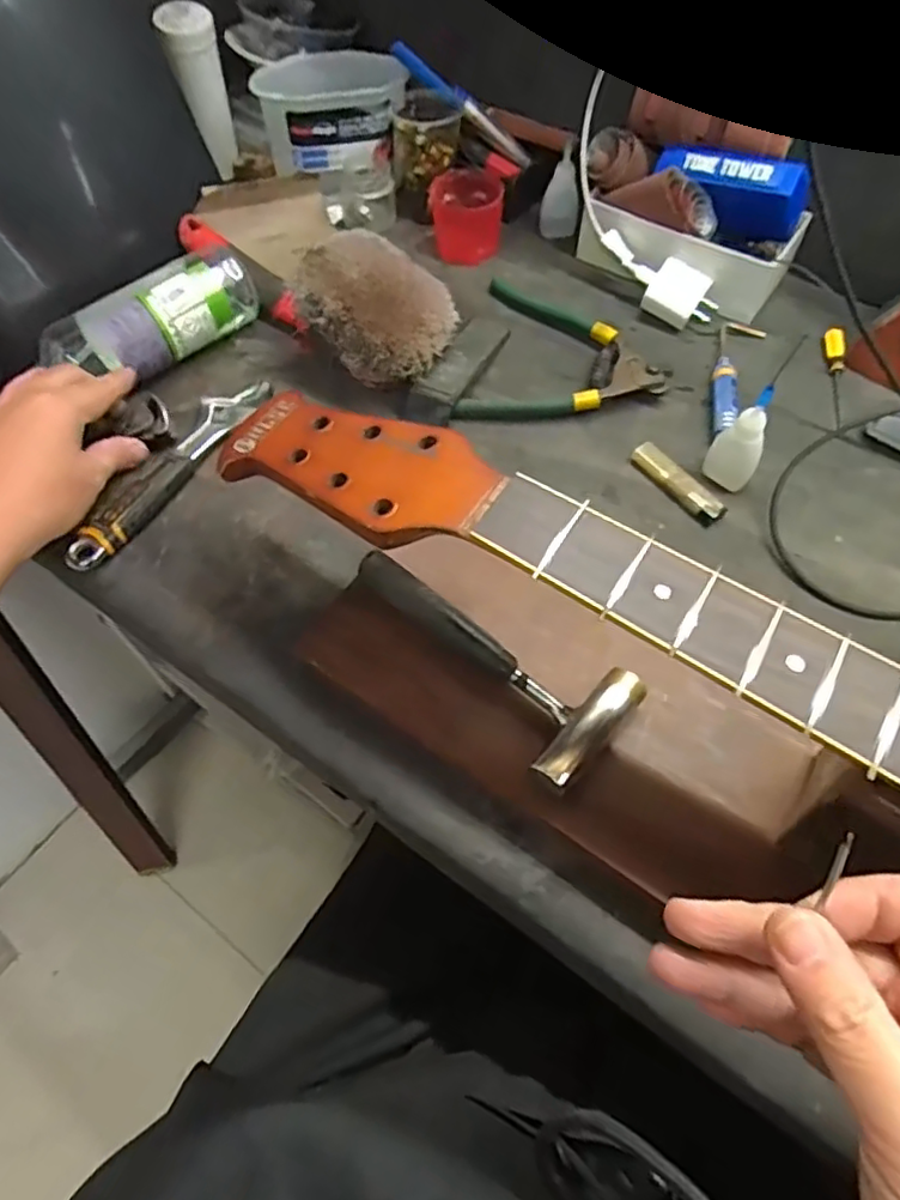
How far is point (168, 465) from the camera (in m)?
0.502
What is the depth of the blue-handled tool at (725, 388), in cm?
55.6
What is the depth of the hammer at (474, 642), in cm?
40.5
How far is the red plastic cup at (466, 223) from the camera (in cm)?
65.1
